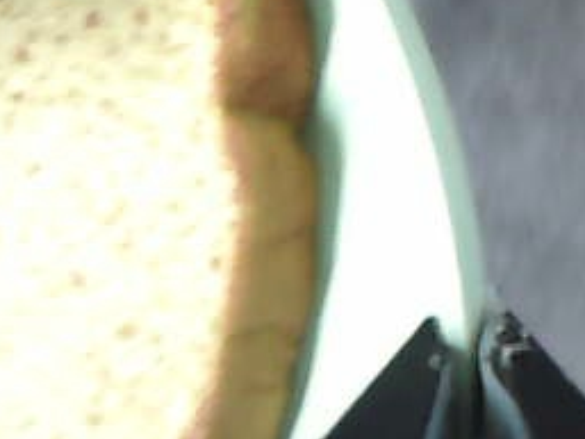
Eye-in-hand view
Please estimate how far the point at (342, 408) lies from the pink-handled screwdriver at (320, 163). Not in frame
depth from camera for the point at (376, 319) ~15.6 centimeters
